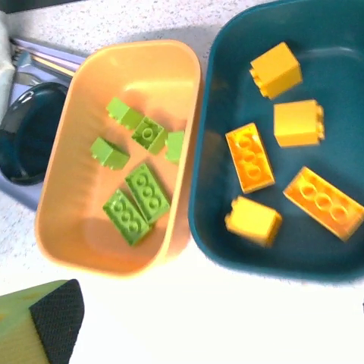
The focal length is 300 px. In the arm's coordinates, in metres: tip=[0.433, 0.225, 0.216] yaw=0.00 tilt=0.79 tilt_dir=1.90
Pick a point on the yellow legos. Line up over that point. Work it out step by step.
Yellow legos: at (250, 158)
Spot straight below the gripper: (280, 279)
Offset right in the image ≈ -0.029 m
Offset up in the image ≈ 0.112 m
Image right, in the arm's axes = (cos(yaw), sin(yaw)) = (cos(0.00), sin(0.00)) = (1.000, 0.000)
Image up, in the arm's axes = (-sin(yaw), cos(yaw)) = (0.000, 1.000)
Move = offset right * image right + offset up * image up = -0.029 * (1.000, 0.000) + 0.112 * (0.000, 1.000) = (-0.029, 0.112) m
New position = tip + move = (0.433, 0.225) + (-0.029, 0.112) = (0.404, 0.337) m
Length of the move = sqrt((-0.029)^2 + 0.112^2) = 0.116 m
Lined up to begin with (within 0.02 m)? 0.116 >= 0.02, so no
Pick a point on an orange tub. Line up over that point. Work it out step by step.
Orange tub: at (83, 220)
Spot straight below the gripper: (280, 279)
Offset right in the image ≈ -0.238 m
Offset up in the image ≈ 0.064 m
Image right, in the arm's axes = (cos(yaw), sin(yaw)) = (cos(0.00), sin(0.00)) = (1.000, 0.000)
Image up, in the arm's axes = (-sin(yaw), cos(yaw)) = (0.000, 1.000)
Move = offset right * image right + offset up * image up = -0.238 * (1.000, 0.000) + 0.064 * (0.000, 1.000) = (-0.238, 0.064) m
New position = tip + move = (0.433, 0.225) + (-0.238, 0.064) = (0.195, 0.289) m
Length of the move = sqrt((-0.238)^2 + 0.064^2) = 0.246 m
Lined up to begin with (within 0.02 m)? 0.246 >= 0.02, so no
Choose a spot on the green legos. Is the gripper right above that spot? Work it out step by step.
Green legos: at (139, 200)
Spot straight below the gripper: (280, 279)
Offset right in the image ≈ -0.161 m
Offset up in the image ≈ 0.082 m
Image right, in the arm's axes = (cos(yaw), sin(yaw)) = (cos(0.00), sin(0.00)) = (1.000, 0.000)
Image up, in the arm's axes = (-sin(yaw), cos(yaw)) = (0.000, 1.000)
Move = offset right * image right + offset up * image up = -0.161 * (1.000, 0.000) + 0.082 * (0.000, 1.000) = (-0.161, 0.082) m
New position = tip + move = (0.433, 0.225) + (-0.161, 0.082) = (0.272, 0.307) m
Length of the move = sqrt((-0.161)^2 + 0.082^2) = 0.181 m
Lined up (within 0.02 m)? 0.181 >= 0.02, so no
